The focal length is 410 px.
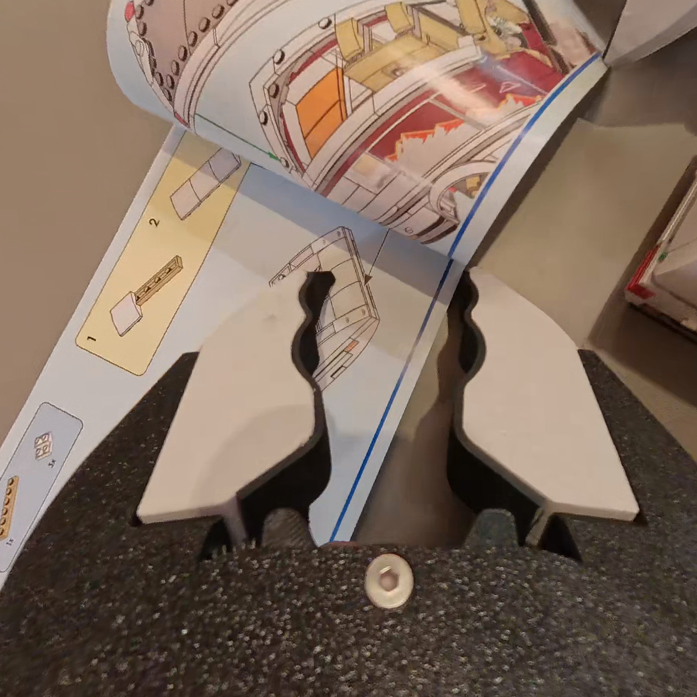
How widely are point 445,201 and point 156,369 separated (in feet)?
0.385

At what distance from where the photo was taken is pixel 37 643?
56mm

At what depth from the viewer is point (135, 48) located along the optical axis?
0.119 m

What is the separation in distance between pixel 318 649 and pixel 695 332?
13.6 cm

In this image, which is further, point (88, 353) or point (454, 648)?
point (88, 353)

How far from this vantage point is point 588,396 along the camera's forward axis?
7.7 cm

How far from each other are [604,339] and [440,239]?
0.240 feet

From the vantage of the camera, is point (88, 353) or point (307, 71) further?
point (88, 353)

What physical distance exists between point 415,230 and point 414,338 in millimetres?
46

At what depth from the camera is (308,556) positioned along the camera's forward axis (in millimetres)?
56

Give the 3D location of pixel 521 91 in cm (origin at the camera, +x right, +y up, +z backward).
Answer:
(4.4, 6.4, -9.0)

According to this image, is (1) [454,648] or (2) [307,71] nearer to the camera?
(1) [454,648]

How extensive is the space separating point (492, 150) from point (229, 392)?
0.264 feet

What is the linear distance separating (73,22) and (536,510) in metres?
0.252

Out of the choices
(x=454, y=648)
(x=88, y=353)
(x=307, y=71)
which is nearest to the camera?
(x=454, y=648)

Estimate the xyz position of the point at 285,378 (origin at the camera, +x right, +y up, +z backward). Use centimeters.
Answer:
(-1.2, -0.5, -8.7)

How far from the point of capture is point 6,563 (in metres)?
0.163

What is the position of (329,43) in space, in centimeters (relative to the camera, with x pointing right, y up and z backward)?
(-0.4, 7.9, -9.8)

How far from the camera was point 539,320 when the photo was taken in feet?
0.316

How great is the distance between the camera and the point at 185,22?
4.29 inches

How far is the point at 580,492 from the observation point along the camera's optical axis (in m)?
0.063

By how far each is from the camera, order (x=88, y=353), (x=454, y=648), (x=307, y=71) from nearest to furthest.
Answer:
1. (x=454, y=648)
2. (x=307, y=71)
3. (x=88, y=353)

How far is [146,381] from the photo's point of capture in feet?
0.512
